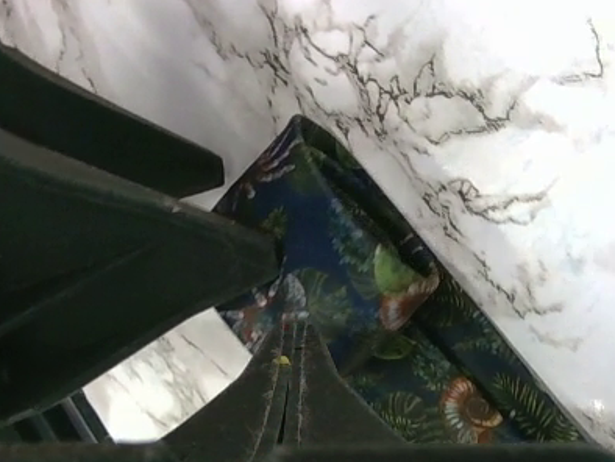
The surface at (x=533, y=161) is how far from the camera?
around 172mm
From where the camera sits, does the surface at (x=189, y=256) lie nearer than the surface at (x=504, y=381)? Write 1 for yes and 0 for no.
1
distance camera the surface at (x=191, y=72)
around 235mm
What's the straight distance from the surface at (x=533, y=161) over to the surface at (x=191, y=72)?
around 131mm
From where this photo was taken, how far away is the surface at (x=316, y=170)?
around 173mm
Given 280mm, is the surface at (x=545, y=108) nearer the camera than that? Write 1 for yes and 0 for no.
1
